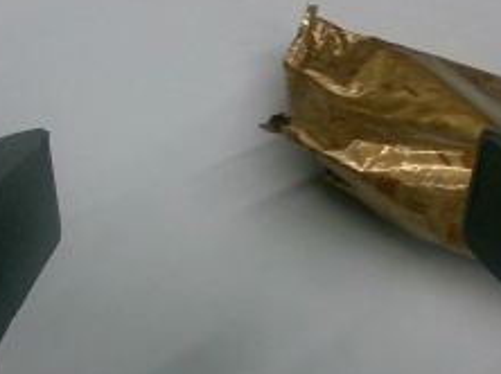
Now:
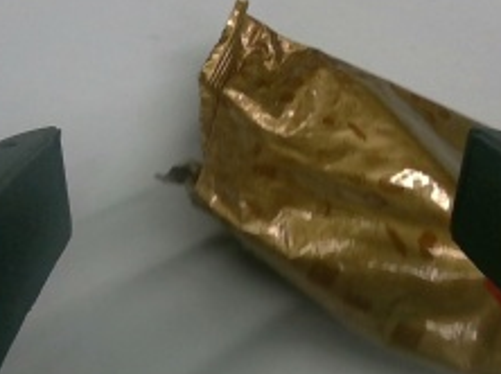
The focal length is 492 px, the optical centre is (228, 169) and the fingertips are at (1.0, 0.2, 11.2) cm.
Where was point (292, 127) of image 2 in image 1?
[358, 91]
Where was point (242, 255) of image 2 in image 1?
[331, 192]
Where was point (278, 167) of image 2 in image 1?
[349, 117]
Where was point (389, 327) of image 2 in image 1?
[444, 227]
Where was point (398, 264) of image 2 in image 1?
[448, 178]
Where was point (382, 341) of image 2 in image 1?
[439, 239]
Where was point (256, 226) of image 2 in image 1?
[334, 152]
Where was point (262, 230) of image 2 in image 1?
[339, 155]
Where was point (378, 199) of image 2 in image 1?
[428, 133]
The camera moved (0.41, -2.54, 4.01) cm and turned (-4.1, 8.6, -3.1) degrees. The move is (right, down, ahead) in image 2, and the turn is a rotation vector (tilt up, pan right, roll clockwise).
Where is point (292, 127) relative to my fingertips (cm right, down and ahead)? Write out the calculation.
Same point in image 1: (358, 91)
Lens distortion: small
Without the rotation = (358, 91) rotated by (4.1, -8.6, 3.1) degrees = (288, 62)
Shift in y = 62 - 127 = -65 px
Pixels from centre = 62 - 169 = -107 px
Depth = (focal length * move down - pixels from centre * move ahead) / shift = (492 * (-2.54) - (-107) * 4.01) / (-65) = (-1249.68 - (-429.07)) / (-65) = -820.61 / (-65) = 12.6 cm
Right of the camera = (x - centre x) * depth / focal length = (292 - 228) * 12.6 / 492 = 1.6 cm
Down from the camera = (y - centre y) * depth / focal length = (127 - 169) * 12.6 / 492 = -1.1 cm
Offset = (right, down, depth) - fingertips = (1.6, -1.1, 12.6) - (1.0, 0.2, 11.2) = (0.6, -1.3, 1.4) cm
Between the fingers? no
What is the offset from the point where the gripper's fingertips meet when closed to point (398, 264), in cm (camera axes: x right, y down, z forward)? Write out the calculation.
Same point in image 1: (448, 178)
Lens distortion: small
Without the rotation = (448, 178) rotated by (4.1, -8.6, 3.1) degrees = (365, 153)
Shift in y = 153 - 264 = -111 px
Pixels from centre = 153 - 169 = -16 px
Depth = (focal length * move down - pixels from centre * move ahead) / shift = (492 * (-2.54) - (-16) * 4.01) / (-111) = (-1249.68 - (-64.16)) / (-111) = -1185.52 / (-111) = 10.7 cm
Right of the camera = (x - centre x) * depth / focal length = (398 - 228) * 10.7 / 492 = 3.7 cm
Down from the camera = (y - centre y) * depth / focal length = (264 - 169) * 10.7 / 492 = 2.1 cm
Offset = (right, down, depth) - fingertips = (3.7, 2.1, 10.7) - (1.0, 0.2, 11.2) = (2.7, 1.9, -0.5) cm
Between the fingers? maybe
